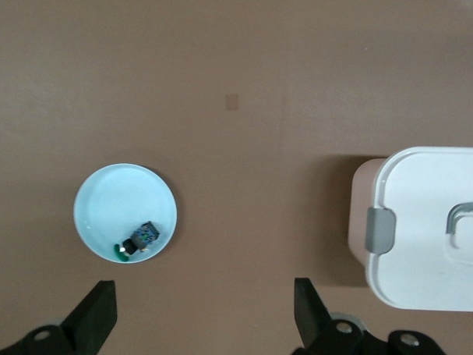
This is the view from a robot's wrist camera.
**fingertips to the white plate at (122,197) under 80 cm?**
yes

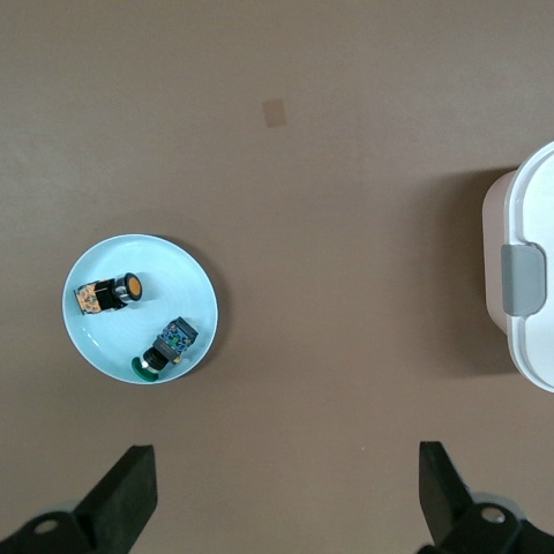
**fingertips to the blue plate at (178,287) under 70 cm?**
yes

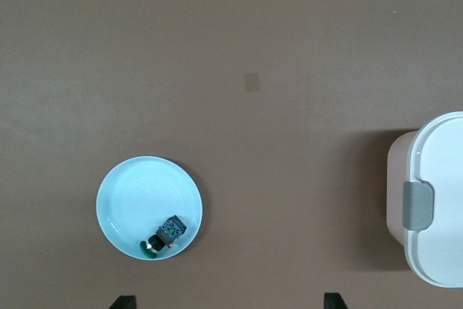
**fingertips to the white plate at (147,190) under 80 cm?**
yes

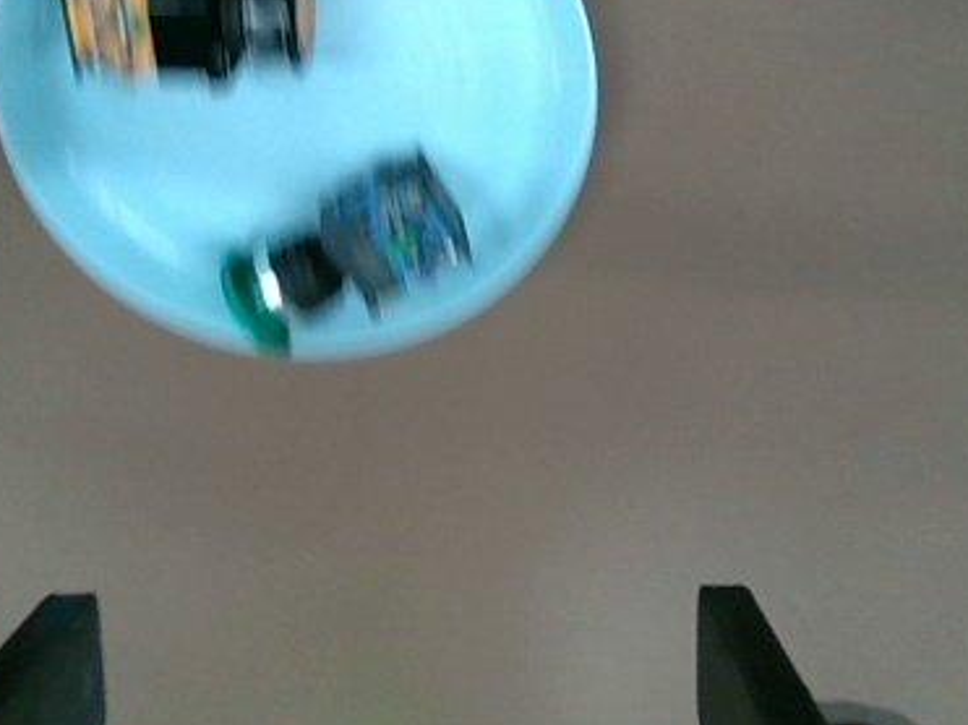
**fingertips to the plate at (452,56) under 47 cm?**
yes

